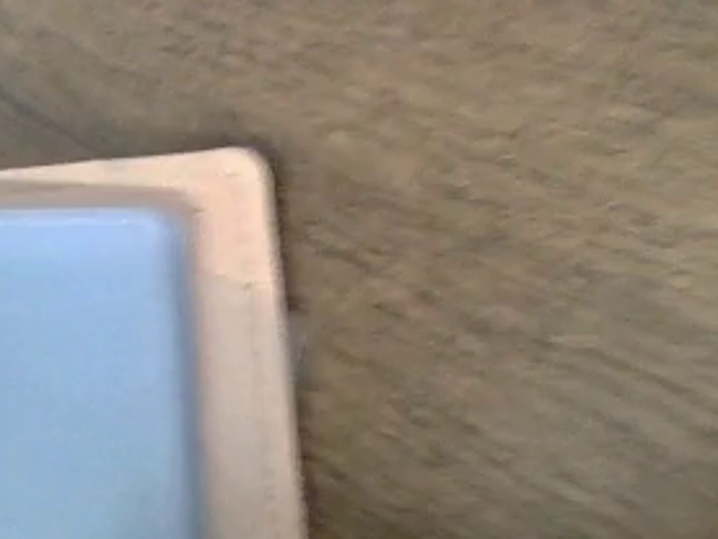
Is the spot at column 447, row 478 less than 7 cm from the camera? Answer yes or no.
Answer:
No.
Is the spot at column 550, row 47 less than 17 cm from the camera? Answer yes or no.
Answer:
Yes.
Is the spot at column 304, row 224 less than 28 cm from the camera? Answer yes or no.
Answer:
Yes.
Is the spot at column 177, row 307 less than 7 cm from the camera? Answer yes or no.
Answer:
No.
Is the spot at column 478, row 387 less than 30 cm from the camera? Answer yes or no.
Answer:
Yes.
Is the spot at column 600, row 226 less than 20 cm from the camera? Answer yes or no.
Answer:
Yes.
